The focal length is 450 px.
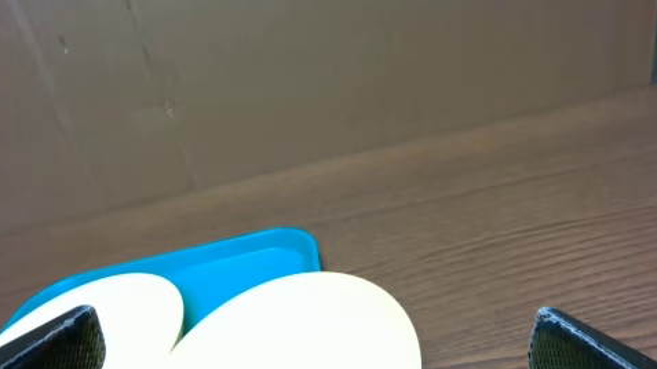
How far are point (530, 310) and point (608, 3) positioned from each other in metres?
0.454

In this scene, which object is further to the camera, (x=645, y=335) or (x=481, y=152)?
(x=481, y=152)

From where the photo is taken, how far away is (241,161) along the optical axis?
626 mm

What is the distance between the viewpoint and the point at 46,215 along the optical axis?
2.107 ft

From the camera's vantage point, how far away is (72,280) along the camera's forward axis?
1.507ft

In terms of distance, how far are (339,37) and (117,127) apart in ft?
1.053

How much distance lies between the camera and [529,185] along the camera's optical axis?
46.0cm

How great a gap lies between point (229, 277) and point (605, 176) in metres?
0.379

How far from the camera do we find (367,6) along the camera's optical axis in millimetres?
549

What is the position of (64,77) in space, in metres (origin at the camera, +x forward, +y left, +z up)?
(0.562, 0.344, 0.139)

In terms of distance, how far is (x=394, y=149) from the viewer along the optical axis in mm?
605

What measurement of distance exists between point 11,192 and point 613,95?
0.848 meters

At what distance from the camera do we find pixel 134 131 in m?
0.598

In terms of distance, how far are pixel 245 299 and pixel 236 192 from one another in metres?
0.262

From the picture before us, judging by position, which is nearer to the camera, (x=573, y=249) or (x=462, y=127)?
(x=573, y=249)

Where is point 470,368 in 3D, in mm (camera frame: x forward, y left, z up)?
(290, -90, -117)

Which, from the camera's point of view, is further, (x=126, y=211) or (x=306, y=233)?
(x=126, y=211)

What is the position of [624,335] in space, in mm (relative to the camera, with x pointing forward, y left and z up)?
(288, -186, -95)

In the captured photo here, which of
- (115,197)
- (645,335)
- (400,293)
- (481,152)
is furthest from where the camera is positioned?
(115,197)

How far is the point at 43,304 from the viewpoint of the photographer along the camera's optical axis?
42.3 cm

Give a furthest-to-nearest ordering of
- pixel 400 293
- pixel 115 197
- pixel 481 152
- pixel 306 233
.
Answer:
pixel 115 197
pixel 481 152
pixel 306 233
pixel 400 293

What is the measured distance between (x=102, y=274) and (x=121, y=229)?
12.1 cm

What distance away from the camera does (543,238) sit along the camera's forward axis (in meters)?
0.383
